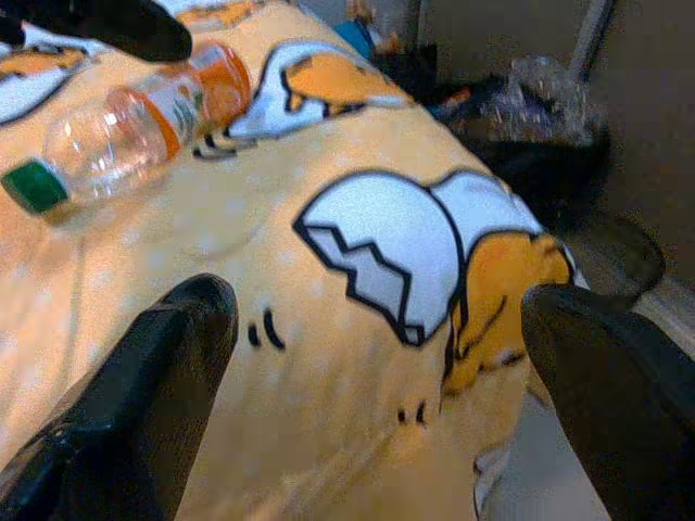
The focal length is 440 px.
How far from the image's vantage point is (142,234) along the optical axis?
0.26 meters

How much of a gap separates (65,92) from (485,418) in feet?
1.41

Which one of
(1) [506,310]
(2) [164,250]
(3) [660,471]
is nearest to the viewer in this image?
(3) [660,471]

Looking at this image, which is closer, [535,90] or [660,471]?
[660,471]

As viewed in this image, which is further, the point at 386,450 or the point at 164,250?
the point at 386,450

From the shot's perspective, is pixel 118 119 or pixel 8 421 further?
pixel 118 119

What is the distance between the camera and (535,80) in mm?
900

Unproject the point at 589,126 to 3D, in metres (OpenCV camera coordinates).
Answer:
(0.473, -0.258, 0.858)

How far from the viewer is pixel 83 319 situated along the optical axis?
0.757ft

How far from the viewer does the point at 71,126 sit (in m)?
0.27

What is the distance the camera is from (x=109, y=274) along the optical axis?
9.63 inches

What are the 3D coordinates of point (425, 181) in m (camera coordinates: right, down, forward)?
(0.053, -0.052, 0.303)

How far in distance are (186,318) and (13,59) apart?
45.8 cm

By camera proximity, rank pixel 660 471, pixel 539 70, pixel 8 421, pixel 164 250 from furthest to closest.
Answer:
pixel 539 70 > pixel 164 250 > pixel 8 421 > pixel 660 471

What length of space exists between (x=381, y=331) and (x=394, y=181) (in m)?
0.10

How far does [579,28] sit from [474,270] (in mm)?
856

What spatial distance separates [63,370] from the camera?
22.0 cm

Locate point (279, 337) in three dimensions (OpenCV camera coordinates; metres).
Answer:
(-0.039, 0.045, 0.247)

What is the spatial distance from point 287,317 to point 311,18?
410 mm

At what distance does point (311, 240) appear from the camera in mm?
265

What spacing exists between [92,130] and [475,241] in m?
0.26

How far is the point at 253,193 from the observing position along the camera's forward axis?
284 mm

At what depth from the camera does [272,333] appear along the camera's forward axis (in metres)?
0.25
